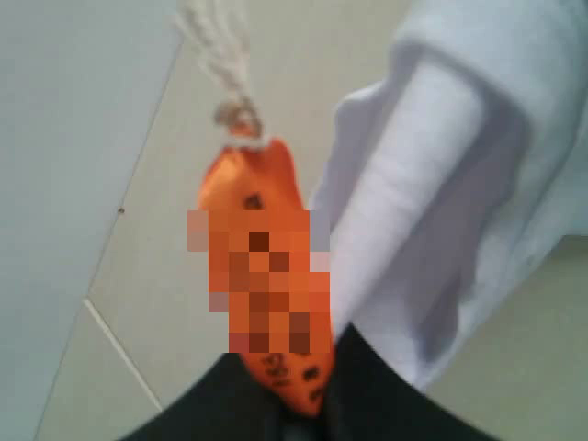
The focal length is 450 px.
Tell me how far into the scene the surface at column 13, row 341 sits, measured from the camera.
48.8 cm

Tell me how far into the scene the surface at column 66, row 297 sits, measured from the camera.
49.8 cm

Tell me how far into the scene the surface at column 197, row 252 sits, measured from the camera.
39.0 cm

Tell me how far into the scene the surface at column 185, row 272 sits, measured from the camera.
40.2 cm

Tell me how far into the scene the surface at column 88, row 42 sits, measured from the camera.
35.3 cm

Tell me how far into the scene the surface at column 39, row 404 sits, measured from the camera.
57.6 cm

